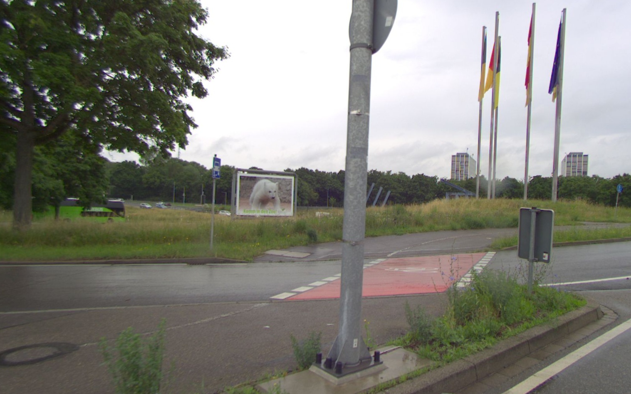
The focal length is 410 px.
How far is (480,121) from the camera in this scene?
147ft

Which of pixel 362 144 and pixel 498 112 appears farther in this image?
pixel 498 112

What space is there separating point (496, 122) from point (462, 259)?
1583 inches

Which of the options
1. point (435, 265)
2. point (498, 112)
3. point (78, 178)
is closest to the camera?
point (435, 265)

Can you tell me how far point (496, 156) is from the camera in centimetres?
4709

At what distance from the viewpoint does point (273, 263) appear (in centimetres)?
1211

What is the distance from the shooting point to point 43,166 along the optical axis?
5139 centimetres

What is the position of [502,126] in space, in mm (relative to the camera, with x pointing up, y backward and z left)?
(7039, -42276, -19625)

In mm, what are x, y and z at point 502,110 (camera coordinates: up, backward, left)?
(8686, -42363, -19638)

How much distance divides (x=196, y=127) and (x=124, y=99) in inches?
137

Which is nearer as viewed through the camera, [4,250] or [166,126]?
[4,250]

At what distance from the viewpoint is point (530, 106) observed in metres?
39.2

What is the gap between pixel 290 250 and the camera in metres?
14.1

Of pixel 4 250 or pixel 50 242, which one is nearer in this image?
pixel 4 250

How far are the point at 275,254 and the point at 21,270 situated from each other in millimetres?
6481

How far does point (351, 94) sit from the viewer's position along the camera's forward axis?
3285mm

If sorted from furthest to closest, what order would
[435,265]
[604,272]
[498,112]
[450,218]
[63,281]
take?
[498,112]
[450,218]
[435,265]
[604,272]
[63,281]

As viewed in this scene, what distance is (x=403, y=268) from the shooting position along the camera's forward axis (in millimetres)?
10169

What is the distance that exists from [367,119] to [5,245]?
53.6 feet

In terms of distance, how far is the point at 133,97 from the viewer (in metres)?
14.8

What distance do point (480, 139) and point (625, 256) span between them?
35.1 m

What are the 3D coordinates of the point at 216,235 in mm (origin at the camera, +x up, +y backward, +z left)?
(-1379, -15316, 3621)

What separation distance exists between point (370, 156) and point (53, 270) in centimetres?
964
